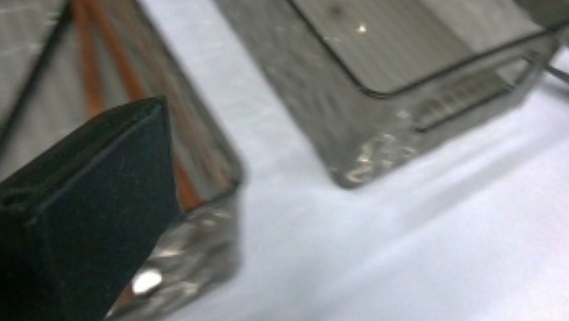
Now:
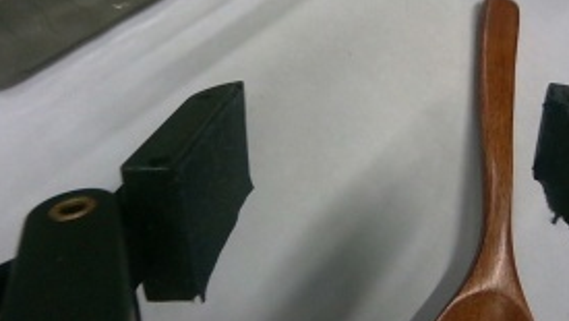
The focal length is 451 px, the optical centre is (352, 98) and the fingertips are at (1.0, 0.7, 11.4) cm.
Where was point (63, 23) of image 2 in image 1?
[396, 157]
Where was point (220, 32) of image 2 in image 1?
[470, 176]
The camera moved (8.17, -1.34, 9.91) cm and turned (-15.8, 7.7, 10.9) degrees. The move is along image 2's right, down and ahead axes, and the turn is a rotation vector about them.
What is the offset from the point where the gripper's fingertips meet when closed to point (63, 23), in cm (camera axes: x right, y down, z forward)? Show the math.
Match in image 1: (396, 157)
Lens distortion: small
Without the rotation = (396, 157) rotated by (15.8, -7.7, -10.9) degrees = (334, 29)
Parallax in x = 334 − 63 = 271 px
Pixels from centre = 334 − 352 = -18 px
Depth = (focal length × move right − pixels from centre × move ahead) / parallax = (451 × 8.17 − (-18) × 9.91) / 271 = (3684.67 − (-178.38)) / 271 = 3863.05 / 271 = 14.3 cm
Right of the camera = (x − centre x) × depth / focal length = (63 − 352) × 14.3 / 451 = -9.2 cm
Down from the camera = (y − centre y) × depth / focal length = (23 − 98) × 14.3 / 451 = -2.4 cm
From the fingertips = (right, down, depth) − fingertips = (-9.2, -2.4, 14.3) − (1.0, 0.7, 11.4) = (-10.2, -3.1, 2.9) cm
If I closed now, would that point be between the fingertips? no
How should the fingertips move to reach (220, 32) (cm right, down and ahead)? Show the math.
Match in image 1: (470, 176)
Lens distortion: small
Without the rotation = (470, 176) rotated by (15.8, -7.7, -10.9) degrees = (407, 33)
Parallax in x = 407 − 220 = 187 px
Pixels from centre = 407 − 352 = 55 px
Depth = (focal length × move right − pixels from centre × move ahead) / parallax = (451 × 8.17 − 55 × 9.91) / 187 = (3684.67 − 545.05) / 187 = 3139.62 / 187 = 16.8 cm
Right of the camera = (x − centre x) × depth / focal length = (220 − 352) × 16.8 / 451 = -4.9 cm
Down from the camera = (y − centre y) × depth / focal length = (32 − 98) × 16.8 / 451 = -2.5 cm
From the fingertips = (right, down, depth) − fingertips = (-4.9, -2.5, 16.8) − (1.0, 0.7, 11.4) = (-5.9, -3.2, 5.4) cm
If I closed now, would that point be between the fingertips? no
